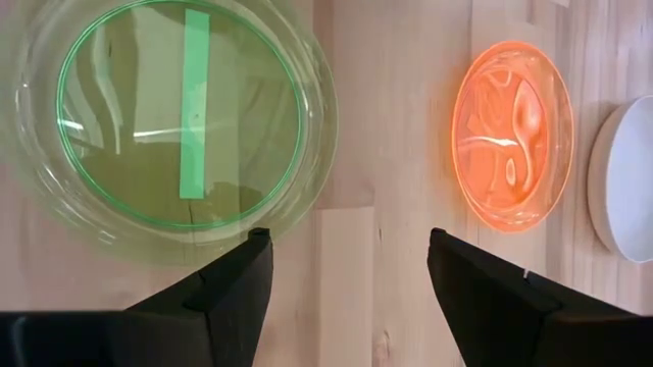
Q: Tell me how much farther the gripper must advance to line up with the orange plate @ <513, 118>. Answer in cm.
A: 20.0
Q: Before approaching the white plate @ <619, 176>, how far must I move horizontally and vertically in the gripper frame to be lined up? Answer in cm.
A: 33.0 right and 6.8 down
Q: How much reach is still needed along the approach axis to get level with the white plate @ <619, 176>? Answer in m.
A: 0.263
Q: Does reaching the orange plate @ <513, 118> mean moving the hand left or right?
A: right
